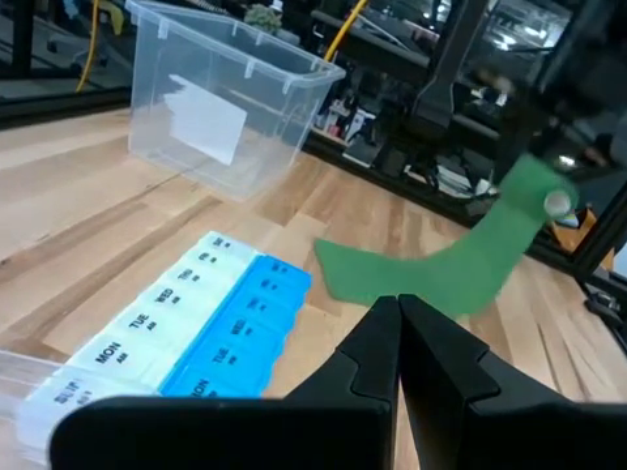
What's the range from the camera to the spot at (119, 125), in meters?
around 0.542 m

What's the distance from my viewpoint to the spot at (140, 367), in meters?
around 0.216 m

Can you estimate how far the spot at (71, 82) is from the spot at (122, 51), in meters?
around 0.442 m

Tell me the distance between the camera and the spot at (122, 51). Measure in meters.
around 3.201 m

